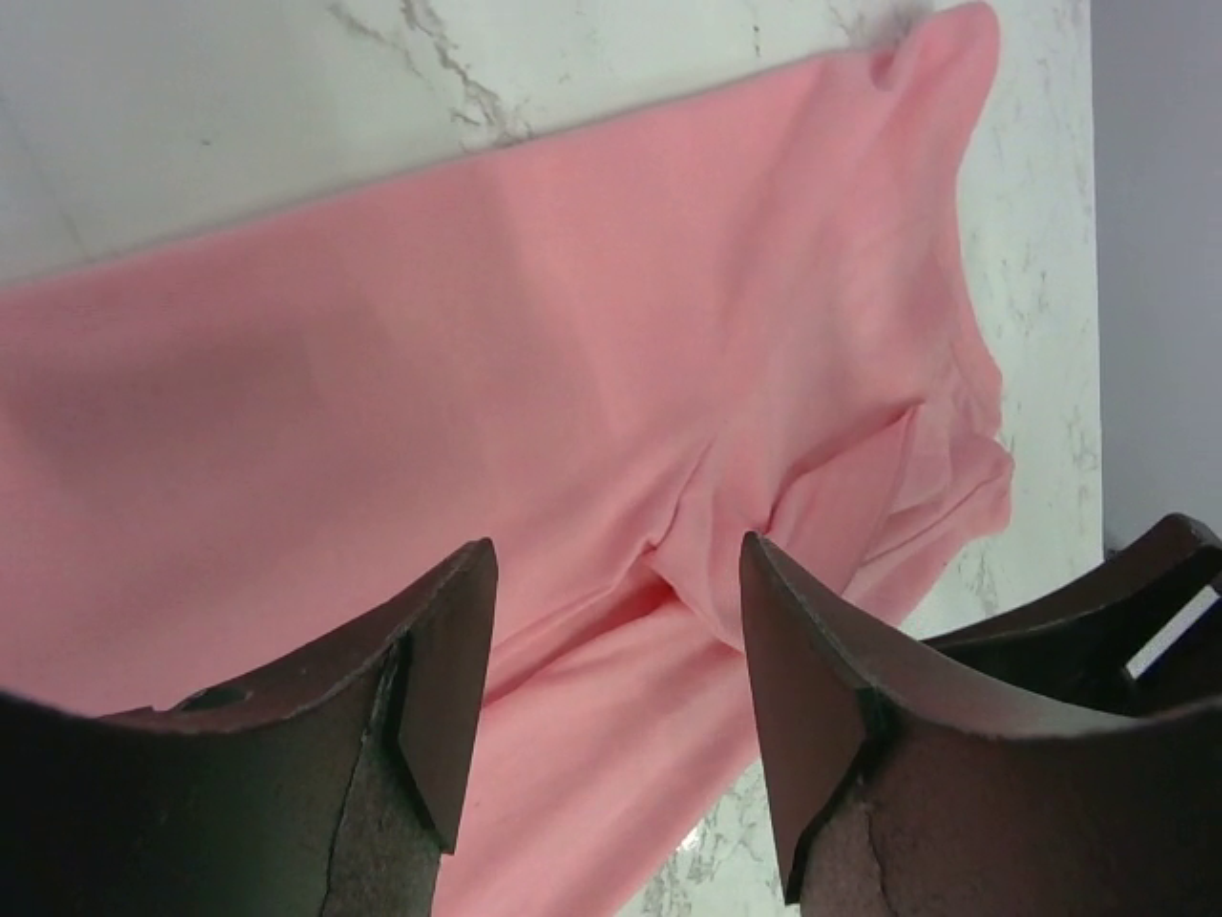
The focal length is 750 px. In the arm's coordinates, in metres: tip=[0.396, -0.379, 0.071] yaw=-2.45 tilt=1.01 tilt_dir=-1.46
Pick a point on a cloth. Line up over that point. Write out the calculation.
Cloth: pixel (617, 344)
Spot straight below the gripper: (473, 520)
Gap right in the picture ≈ 0.046 m
Gap up in the picture ≈ 0.046 m
Picture right, in the arm's axes = (cos(yaw), sin(yaw)) = (cos(-2.45), sin(-2.45)) = (-0.770, -0.638)
Picture up, in the arm's axes = (-sin(yaw), cos(yaw)) = (0.638, -0.770)
Move = gap right × picture right + gap up × picture up = 0.046 × (-0.770, -0.638) + 0.046 × (0.638, -0.770) = (-0.006, -0.065) m
Target = tip + move = (0.396, -0.379) + (-0.006, -0.065) = (0.390, -0.444) m
Length of the move = √((-0.006)² + (-0.065)²) = 0.065 m
Lined up before moving (within 0.02 m)? 0.065 ≥ 0.02, so no
